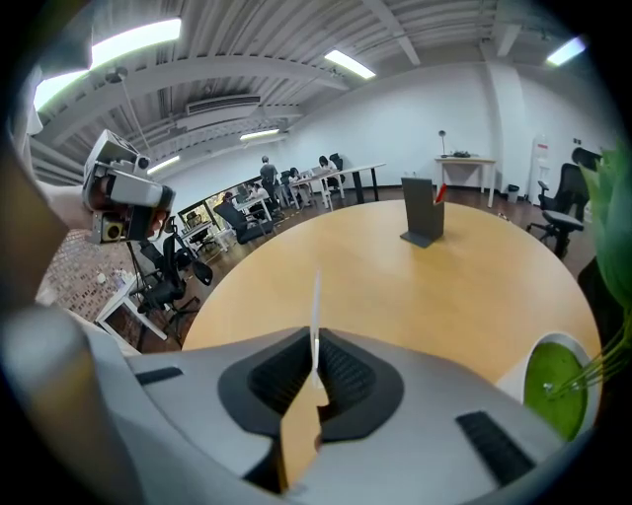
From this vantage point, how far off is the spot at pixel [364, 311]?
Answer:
around 23.7 centimeters
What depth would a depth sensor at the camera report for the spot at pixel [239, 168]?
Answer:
around 446.6 centimeters
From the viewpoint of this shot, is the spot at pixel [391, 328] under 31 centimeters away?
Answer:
yep
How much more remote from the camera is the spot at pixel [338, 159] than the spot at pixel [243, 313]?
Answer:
around 342.1 centimeters
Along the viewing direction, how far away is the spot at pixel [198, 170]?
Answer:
around 363.1 centimeters
